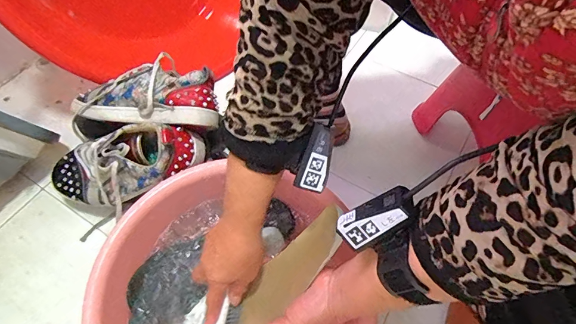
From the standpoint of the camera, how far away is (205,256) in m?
0.421

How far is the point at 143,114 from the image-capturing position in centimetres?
53.4

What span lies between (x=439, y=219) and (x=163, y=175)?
0.377m

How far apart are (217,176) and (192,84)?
137mm

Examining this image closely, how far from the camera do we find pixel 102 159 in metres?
0.529

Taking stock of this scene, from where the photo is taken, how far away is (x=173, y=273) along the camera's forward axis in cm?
50.1

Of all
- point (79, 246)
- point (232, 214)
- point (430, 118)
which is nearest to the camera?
point (232, 214)

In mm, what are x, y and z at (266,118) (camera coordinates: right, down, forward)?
(-19, -39, 320)

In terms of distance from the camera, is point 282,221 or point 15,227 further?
point 15,227

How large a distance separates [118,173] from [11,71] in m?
0.478

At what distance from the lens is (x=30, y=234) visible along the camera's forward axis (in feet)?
1.946

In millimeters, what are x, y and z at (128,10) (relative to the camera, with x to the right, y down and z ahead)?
(-351, -334, 790)

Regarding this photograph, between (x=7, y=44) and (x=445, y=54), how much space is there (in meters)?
0.917

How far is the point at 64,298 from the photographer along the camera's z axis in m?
0.544

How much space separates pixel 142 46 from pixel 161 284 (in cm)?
57.6

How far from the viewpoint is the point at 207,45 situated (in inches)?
35.79

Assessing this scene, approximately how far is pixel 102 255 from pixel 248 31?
33.2 centimetres

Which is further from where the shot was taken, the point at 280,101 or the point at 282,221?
the point at 282,221

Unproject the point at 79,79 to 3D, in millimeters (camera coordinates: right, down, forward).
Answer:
(-449, -177, 769)

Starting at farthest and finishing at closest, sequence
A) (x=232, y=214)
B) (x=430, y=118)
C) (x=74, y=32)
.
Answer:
(x=74, y=32)
(x=430, y=118)
(x=232, y=214)

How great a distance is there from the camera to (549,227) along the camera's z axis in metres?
0.200

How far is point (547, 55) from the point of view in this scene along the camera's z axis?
15.1cm

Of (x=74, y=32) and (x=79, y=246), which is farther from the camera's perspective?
(x=74, y=32)
